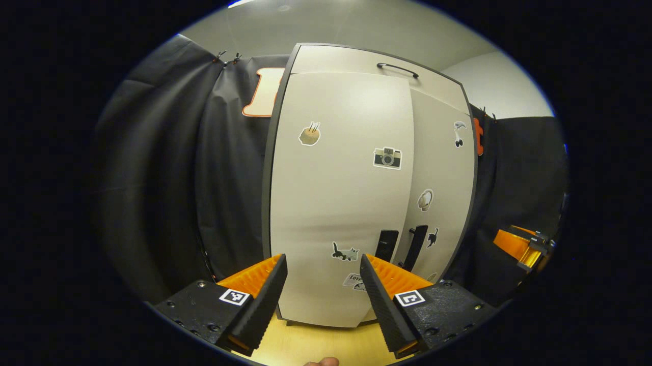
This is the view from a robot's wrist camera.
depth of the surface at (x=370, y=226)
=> approximately 26.3 cm
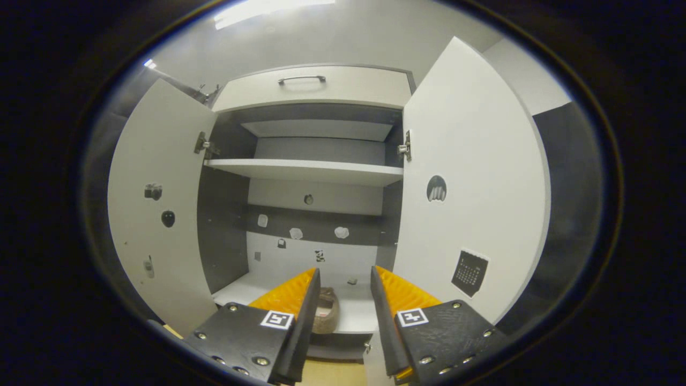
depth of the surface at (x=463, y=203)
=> approximately 13.1 cm
